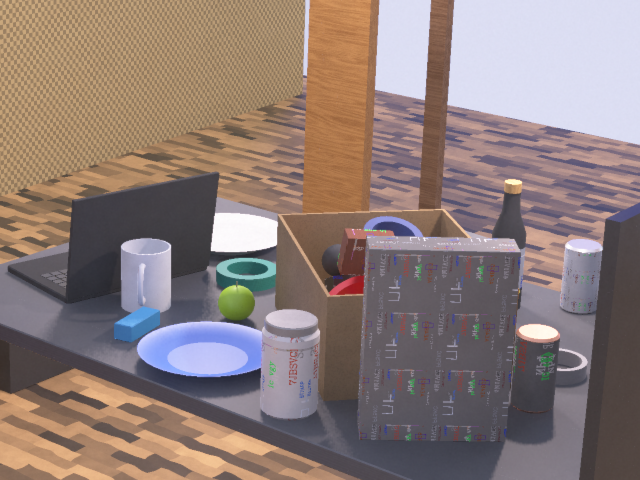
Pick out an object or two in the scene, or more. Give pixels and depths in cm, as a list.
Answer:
- laptop [121,223]: 267.5 cm
- mug [145,274]: 261.7 cm

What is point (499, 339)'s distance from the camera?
2168mm

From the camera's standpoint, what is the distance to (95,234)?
8.681 ft

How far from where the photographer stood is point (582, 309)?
106.57 inches

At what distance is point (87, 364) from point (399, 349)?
57.1 cm

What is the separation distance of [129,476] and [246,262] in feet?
4.24

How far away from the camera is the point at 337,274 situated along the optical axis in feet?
8.59

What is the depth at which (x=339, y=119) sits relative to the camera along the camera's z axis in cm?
474.7

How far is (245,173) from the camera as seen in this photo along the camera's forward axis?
6601mm

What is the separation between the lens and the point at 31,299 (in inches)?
105.79

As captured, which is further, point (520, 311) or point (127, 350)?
point (520, 311)

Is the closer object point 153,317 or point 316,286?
point 316,286

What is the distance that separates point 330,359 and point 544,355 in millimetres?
320

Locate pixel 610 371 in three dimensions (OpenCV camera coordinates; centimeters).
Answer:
(35.4, 16.0, 186.8)

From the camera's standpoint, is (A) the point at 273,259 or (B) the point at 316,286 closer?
(B) the point at 316,286

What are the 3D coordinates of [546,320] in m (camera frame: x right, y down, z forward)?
(0.397, 0.141, 2.682)

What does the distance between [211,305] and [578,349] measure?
2.099ft

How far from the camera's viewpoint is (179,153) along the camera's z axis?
6.86 metres
